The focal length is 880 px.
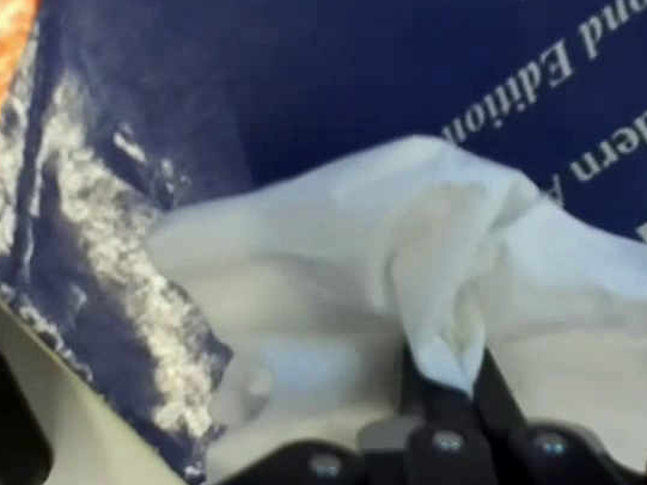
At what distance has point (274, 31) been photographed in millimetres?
185

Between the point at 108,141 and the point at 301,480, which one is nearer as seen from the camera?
the point at 301,480

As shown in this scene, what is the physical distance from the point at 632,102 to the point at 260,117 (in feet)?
0.25

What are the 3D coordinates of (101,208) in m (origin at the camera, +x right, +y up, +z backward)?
(-0.050, 0.007, -0.194)

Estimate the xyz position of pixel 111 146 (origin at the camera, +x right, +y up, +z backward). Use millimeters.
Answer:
(-46, 21, -191)

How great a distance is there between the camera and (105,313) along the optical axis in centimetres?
20.0

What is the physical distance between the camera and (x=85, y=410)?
26.2 cm

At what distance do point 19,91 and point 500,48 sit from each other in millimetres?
101

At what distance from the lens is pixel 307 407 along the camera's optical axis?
160mm

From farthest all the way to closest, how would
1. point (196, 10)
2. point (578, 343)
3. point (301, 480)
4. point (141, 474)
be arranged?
point (141, 474) > point (196, 10) > point (578, 343) > point (301, 480)

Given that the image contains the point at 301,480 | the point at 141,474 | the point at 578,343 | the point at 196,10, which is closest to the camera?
the point at 301,480

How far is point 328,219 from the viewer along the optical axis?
0.504 ft

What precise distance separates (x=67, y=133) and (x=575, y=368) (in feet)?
0.38

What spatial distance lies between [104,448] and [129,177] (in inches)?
4.33

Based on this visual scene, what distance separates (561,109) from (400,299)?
6.2cm

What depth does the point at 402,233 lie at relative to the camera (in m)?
0.15

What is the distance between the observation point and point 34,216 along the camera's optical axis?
0.19 m

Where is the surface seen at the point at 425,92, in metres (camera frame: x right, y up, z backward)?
(0.021, 0.031, -0.189)

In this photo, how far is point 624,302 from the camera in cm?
15.6

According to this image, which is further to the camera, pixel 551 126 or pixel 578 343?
pixel 551 126

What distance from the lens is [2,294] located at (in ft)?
0.65

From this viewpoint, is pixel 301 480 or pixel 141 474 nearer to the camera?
pixel 301 480

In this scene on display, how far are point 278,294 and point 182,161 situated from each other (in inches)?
1.84
